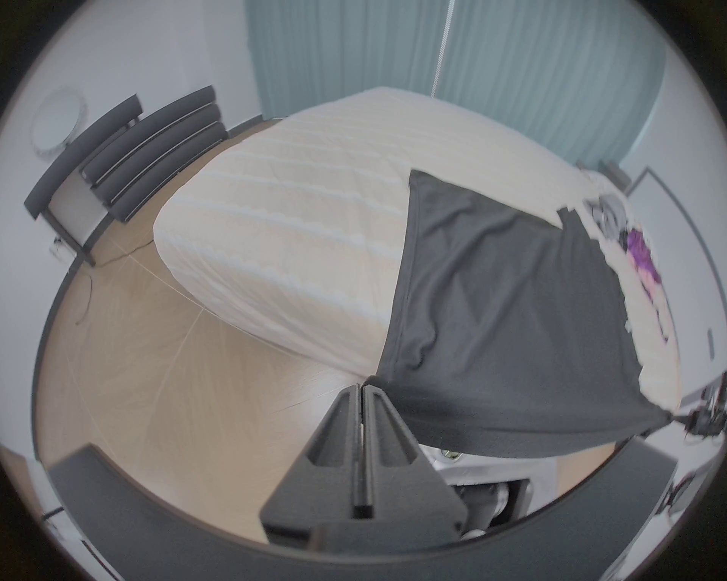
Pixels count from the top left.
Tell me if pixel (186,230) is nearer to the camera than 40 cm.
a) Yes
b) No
a
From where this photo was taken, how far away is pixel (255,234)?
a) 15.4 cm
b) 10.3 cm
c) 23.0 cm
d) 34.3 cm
c
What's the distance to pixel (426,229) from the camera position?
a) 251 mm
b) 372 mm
a
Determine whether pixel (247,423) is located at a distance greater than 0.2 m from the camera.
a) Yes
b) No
a
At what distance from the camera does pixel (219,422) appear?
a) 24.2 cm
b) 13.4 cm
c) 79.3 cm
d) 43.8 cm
d
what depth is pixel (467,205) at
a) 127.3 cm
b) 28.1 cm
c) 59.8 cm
b
